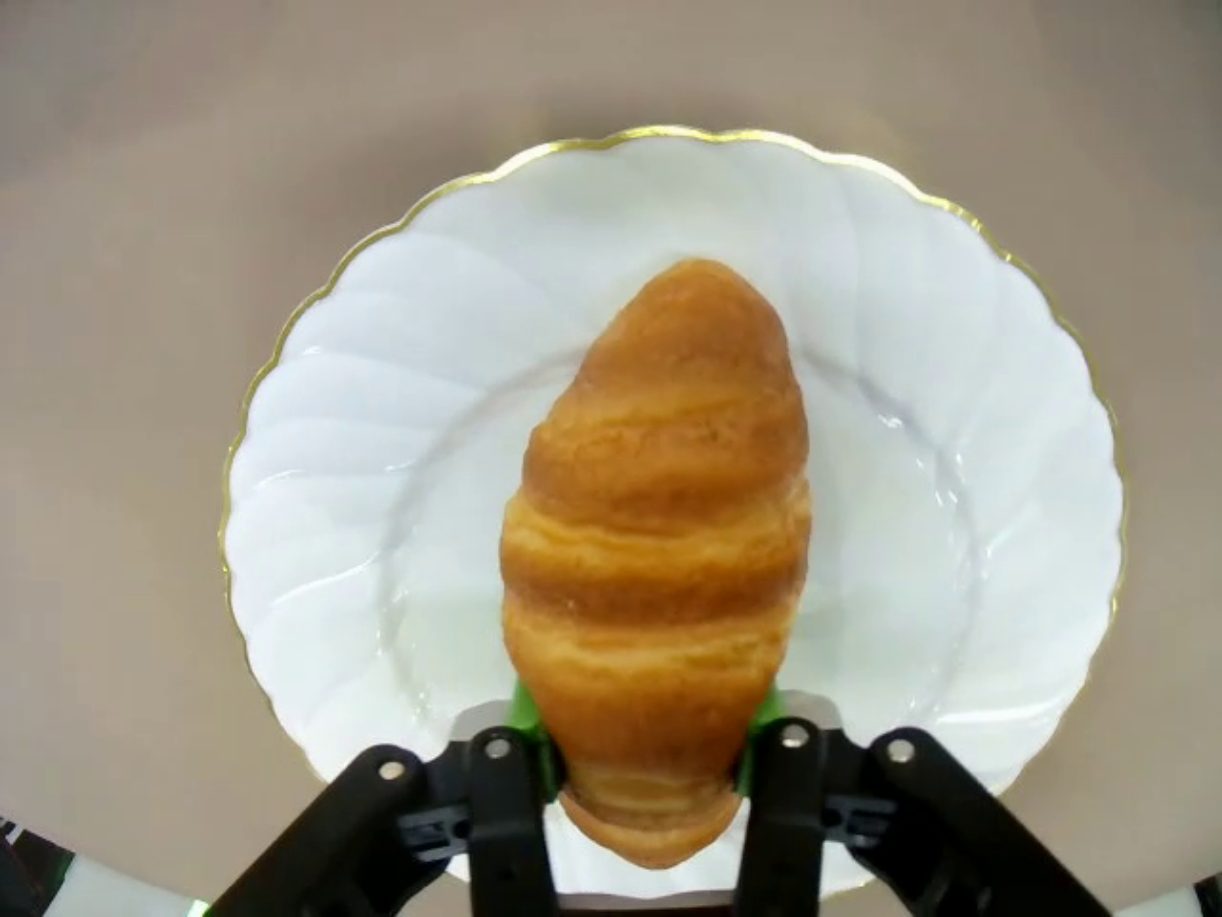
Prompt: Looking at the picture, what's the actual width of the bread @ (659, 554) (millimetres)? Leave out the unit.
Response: 53

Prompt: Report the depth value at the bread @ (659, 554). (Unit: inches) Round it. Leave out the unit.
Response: 4

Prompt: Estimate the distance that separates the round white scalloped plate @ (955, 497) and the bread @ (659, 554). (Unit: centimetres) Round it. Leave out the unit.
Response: 7

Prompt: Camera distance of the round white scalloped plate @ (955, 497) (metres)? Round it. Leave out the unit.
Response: 0.14

